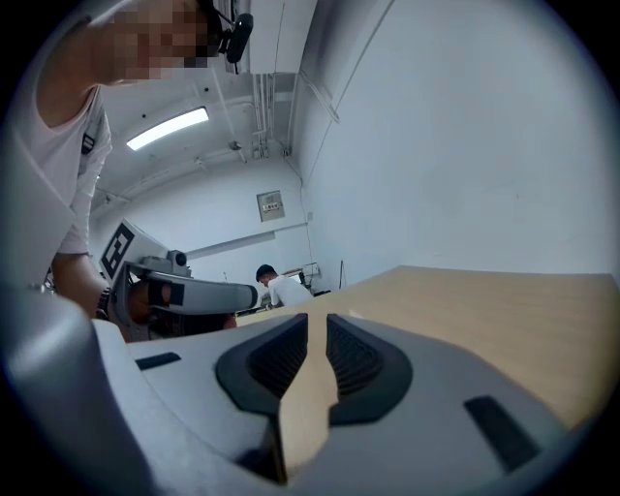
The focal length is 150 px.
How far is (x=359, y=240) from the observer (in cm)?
126.8

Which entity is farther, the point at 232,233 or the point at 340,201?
the point at 232,233

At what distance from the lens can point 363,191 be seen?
1025mm

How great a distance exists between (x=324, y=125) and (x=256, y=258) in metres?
2.281

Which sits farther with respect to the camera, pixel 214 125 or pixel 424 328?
pixel 214 125

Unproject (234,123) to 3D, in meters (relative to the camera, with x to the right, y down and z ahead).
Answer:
(-1.230, -1.936, 1.747)

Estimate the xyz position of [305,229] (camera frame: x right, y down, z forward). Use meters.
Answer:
(-0.132, -0.312, 2.702)

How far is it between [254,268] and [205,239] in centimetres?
105.5

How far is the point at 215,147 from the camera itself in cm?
200.6

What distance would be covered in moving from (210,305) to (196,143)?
10.188 feet

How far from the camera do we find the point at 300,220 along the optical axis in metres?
2.670

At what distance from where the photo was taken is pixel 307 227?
8.881 ft

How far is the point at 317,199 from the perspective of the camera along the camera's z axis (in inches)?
80.66

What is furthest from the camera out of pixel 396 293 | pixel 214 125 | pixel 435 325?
pixel 214 125

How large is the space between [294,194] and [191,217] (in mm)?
2018

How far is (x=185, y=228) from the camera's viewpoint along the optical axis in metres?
2.242

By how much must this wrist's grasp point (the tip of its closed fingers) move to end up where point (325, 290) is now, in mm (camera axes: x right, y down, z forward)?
(257, 785, 2579)

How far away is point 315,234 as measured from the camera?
2535 mm

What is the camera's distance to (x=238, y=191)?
244.8cm

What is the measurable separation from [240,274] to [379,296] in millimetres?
2572

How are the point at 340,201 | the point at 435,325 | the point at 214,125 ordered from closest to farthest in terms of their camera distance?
the point at 435,325
the point at 340,201
the point at 214,125

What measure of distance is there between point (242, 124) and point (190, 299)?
283.9cm

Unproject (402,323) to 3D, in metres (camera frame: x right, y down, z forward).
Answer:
(0.235, 0.203, 0.322)

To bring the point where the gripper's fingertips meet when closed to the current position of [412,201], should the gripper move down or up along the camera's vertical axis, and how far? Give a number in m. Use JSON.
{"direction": "up", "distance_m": 0.279}

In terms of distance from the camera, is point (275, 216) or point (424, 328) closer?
point (424, 328)

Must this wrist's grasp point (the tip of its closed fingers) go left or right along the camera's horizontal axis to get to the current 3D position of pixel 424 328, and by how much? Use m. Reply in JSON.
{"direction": "right", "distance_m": 0.271}

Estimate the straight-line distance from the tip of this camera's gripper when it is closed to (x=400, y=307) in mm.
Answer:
426
